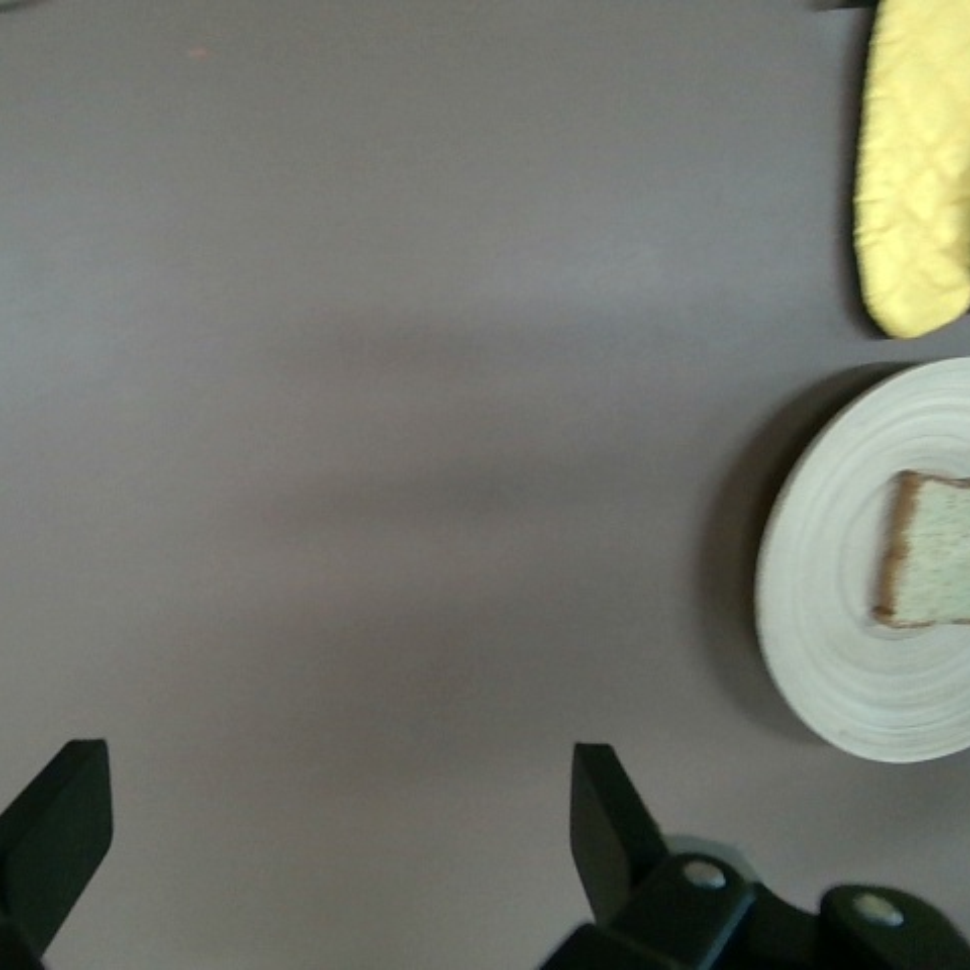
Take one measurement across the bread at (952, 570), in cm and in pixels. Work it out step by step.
Actual size: about 10.9 cm
Opposite edges: (952, 479), (952, 623)
Size in pixels = 623 - 479 = 144 px
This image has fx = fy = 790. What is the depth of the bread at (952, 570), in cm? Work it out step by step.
Depth = focal length * actual size / size in pixels = 790 * 10.9 / 144 = 59.8 cm
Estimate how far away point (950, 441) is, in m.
0.56
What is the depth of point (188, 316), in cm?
46.2
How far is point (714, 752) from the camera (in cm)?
59.9
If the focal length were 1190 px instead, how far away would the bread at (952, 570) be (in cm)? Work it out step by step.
Depth = focal length * actual size / size in pixels = 1190 * 10.9 / 144 = 90.1 cm
